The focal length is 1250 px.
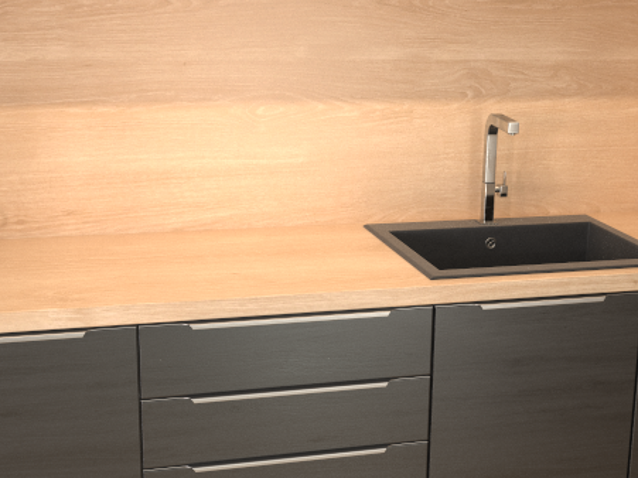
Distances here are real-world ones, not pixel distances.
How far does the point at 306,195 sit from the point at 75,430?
0.91m

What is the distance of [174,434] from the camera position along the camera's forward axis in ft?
8.42

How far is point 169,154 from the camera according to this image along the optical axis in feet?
9.95

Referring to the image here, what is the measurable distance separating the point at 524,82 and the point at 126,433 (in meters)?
1.39

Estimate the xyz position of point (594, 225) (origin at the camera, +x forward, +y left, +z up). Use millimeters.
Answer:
(3192, -709, 35)

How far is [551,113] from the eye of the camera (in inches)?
128

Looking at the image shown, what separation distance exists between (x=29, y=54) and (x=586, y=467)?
1579 millimetres

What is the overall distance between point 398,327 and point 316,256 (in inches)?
12.5

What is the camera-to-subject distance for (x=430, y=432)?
2.72m

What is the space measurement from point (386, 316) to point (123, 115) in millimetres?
833

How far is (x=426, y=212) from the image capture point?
3235mm

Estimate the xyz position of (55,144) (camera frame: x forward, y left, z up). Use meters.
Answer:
(2.96, 0.60, 0.22)

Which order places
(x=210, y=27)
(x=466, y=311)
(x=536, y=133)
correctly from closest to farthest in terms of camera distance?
(x=466, y=311) → (x=210, y=27) → (x=536, y=133)

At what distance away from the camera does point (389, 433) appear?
106 inches

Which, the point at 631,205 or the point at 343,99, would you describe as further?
the point at 631,205

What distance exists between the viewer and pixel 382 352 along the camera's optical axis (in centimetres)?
264

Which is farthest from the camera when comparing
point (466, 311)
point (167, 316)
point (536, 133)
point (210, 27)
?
point (536, 133)

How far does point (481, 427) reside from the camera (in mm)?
2748

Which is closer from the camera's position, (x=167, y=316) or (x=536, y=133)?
(x=167, y=316)

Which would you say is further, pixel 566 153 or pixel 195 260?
pixel 566 153

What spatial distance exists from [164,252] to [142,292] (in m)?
0.32

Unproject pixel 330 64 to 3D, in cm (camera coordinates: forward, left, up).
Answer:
(308, -3, 42)

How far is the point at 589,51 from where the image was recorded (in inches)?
128
